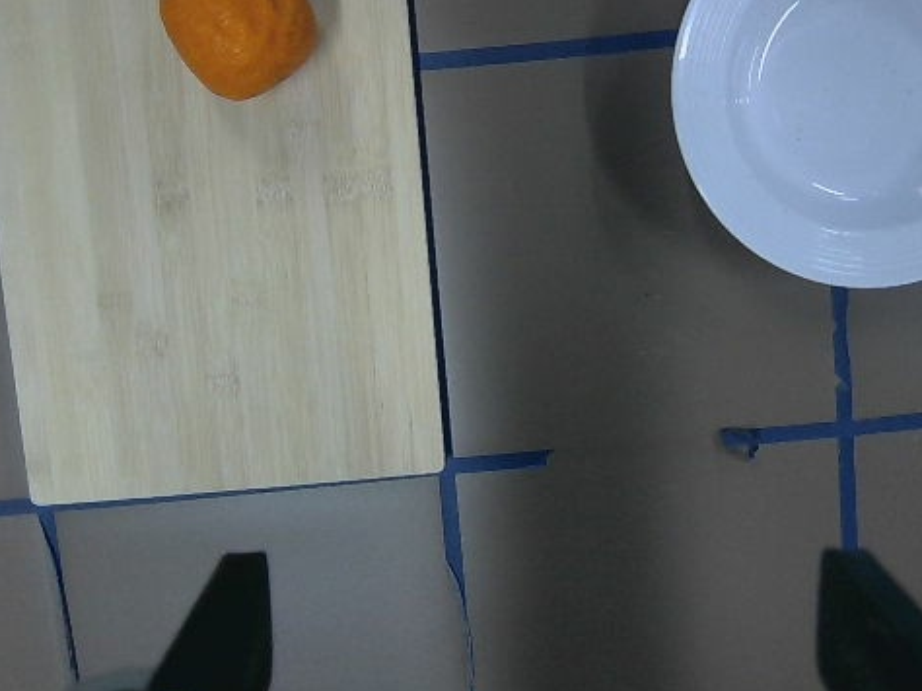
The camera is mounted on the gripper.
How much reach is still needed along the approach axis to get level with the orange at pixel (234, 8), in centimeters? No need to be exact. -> I'd say 28 centimeters.
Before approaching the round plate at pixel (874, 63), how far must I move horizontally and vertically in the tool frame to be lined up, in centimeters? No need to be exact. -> The gripper should go 22 centimeters to the right and 12 centimeters up.
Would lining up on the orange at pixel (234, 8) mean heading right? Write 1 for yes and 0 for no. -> 0
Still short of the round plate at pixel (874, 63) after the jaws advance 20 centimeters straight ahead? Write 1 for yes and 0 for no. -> 1
